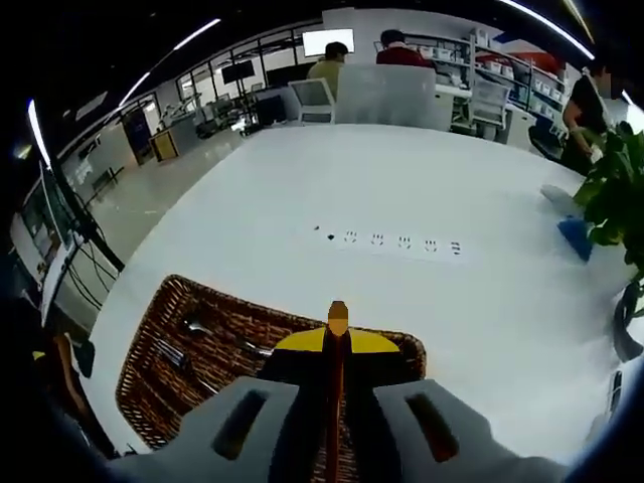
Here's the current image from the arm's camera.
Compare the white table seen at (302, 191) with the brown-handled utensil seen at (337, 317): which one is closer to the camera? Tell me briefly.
It looks like the brown-handled utensil is nearer.
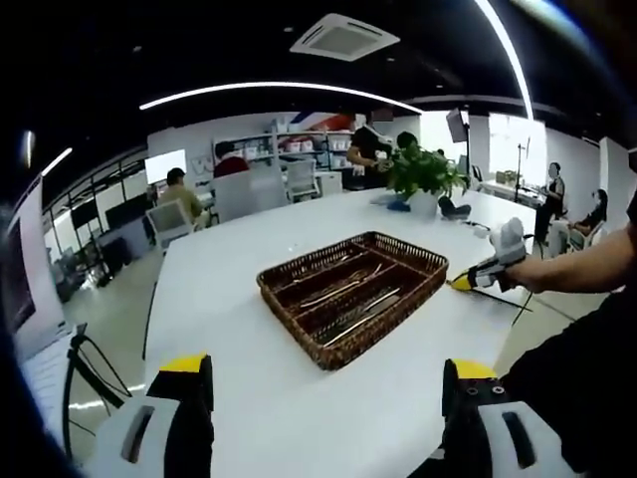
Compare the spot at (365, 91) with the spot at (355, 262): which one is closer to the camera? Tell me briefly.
It looks like the spot at (355, 262) is nearer.
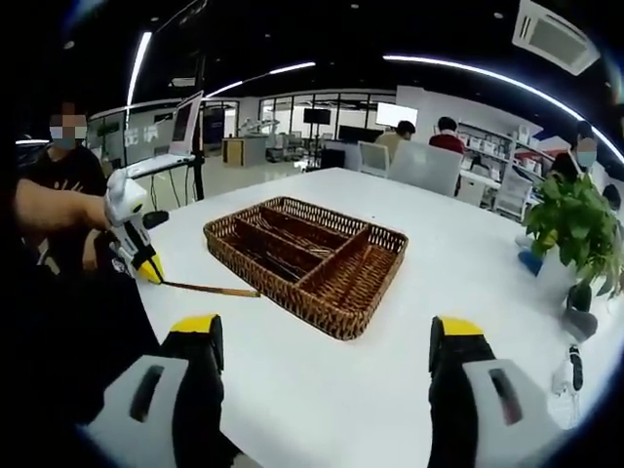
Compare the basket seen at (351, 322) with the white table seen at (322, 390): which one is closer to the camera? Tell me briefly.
It looks like the white table is nearer.
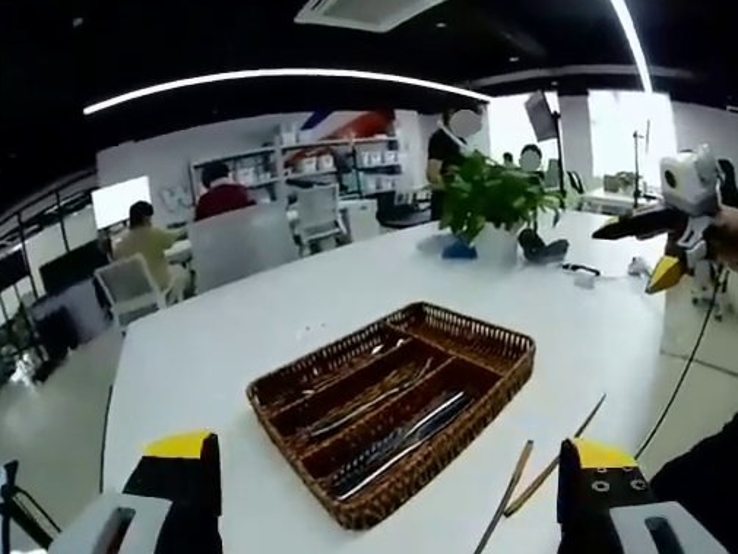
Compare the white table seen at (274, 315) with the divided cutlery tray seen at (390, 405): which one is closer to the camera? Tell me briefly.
It looks like the divided cutlery tray is nearer.
